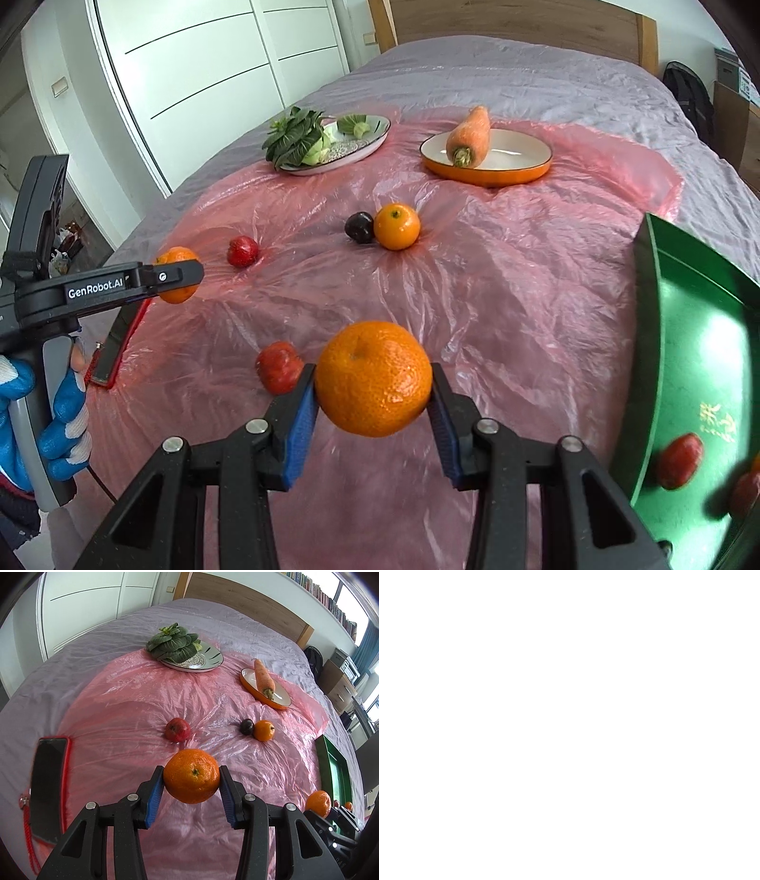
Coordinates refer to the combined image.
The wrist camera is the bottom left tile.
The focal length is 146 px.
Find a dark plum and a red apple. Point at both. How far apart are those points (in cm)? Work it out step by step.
Dark plum: at (247, 726), depth ~ 23.3 cm
Red apple: at (177, 730), depth ~ 18.6 cm
Difference across the image ~ 11.2 cm
Depth difference = 23.3 - 18.6 = 4.7 cm
Distance = sqrt(difference across the image**2 + depth difference**2) = sqrt(11.2**2 + 4.7**2) = 12.1 cm
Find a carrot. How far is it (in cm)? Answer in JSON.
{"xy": [264, 682], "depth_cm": 31.3}
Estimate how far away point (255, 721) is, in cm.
25.8
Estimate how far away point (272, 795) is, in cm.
18.0
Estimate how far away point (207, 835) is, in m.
0.134
